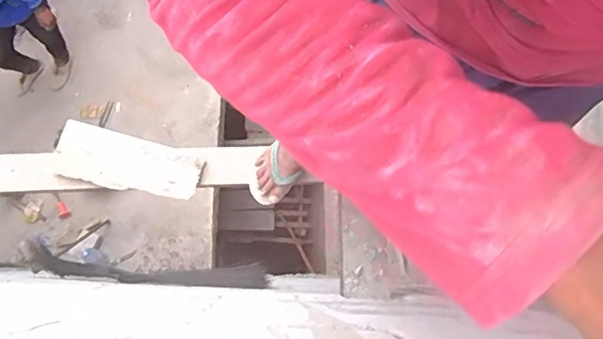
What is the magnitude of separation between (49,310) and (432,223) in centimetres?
143.7

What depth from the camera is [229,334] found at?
4.391 ft

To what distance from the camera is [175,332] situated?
136.3 centimetres

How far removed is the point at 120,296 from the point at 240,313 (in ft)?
1.151

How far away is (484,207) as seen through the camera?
19.4 centimetres

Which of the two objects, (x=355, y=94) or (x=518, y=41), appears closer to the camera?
(x=355, y=94)

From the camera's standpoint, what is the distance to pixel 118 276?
1.453 m

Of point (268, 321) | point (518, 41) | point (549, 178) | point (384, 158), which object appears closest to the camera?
point (549, 178)

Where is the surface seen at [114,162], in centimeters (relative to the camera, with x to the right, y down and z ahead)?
(-45.6, -1.8, 120.3)

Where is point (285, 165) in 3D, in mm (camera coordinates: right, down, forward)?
(-40, -10, 1232)

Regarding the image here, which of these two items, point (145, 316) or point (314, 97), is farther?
point (145, 316)

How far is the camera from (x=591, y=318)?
7.30 inches

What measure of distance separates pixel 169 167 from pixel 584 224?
1123mm

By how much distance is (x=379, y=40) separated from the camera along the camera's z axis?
0.718 feet

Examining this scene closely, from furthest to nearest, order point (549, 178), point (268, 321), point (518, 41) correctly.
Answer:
point (268, 321) > point (518, 41) > point (549, 178)

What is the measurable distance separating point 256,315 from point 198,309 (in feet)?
0.537

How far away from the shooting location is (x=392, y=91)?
0.211 m

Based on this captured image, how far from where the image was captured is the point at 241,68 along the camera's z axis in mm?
236

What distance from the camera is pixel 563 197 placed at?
18.4 cm

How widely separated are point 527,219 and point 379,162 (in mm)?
59

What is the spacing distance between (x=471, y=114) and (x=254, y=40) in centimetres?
9.8

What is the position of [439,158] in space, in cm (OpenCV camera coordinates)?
(5.3, -0.5, 20.0)
